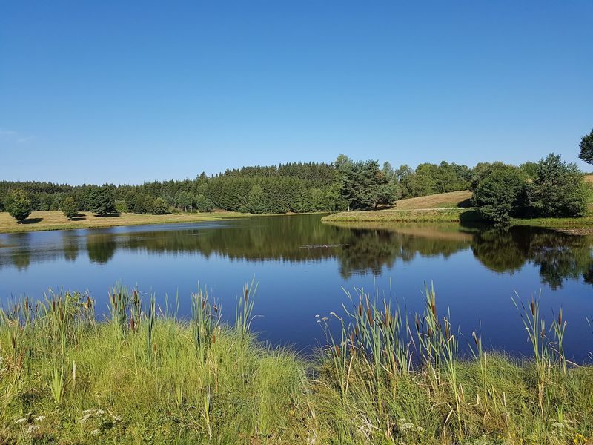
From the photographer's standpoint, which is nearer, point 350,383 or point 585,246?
point 350,383

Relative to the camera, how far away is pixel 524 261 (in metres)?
21.7

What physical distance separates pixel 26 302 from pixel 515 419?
9299mm

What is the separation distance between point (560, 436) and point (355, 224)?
55062 mm

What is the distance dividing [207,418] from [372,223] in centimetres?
5445

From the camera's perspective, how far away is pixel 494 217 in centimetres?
4669

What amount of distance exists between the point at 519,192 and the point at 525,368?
45489 mm

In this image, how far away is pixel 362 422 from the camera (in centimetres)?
506

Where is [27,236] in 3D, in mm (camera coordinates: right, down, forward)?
(-37807, 2028, 54219)

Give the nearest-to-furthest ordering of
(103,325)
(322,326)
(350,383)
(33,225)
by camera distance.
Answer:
(350,383) → (103,325) → (322,326) → (33,225)

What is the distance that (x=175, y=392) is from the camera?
5.90 meters

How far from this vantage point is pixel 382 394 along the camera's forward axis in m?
5.67

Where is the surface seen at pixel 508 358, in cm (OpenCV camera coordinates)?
(435, 279, 792)

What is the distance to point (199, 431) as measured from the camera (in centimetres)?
473

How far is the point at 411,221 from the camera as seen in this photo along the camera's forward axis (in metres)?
57.3

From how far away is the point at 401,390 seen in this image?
5.44 metres

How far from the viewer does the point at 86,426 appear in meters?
4.66

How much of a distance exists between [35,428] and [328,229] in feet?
155

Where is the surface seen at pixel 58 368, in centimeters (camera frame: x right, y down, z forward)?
(-369, 227, 600)

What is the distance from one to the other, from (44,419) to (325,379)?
411cm

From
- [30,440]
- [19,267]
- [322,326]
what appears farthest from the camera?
[19,267]

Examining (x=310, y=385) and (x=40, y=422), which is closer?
(x=40, y=422)

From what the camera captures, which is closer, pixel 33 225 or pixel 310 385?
pixel 310 385
